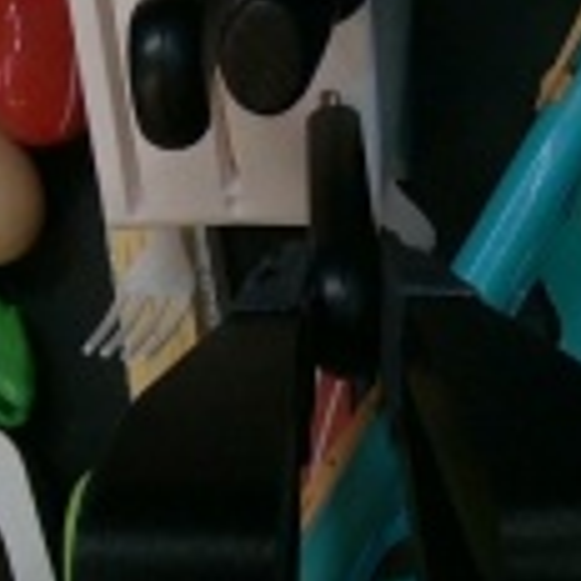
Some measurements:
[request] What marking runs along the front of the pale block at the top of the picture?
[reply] Straight lengthwise grooves
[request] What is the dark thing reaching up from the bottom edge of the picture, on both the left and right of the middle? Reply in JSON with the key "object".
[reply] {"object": "gripper"}
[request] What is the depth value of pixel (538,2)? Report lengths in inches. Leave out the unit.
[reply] 9.9
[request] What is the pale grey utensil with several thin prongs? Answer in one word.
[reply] Fork
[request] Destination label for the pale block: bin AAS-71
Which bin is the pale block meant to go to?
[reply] Bin AAS-71
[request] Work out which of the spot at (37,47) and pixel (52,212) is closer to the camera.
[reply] spot at (37,47)
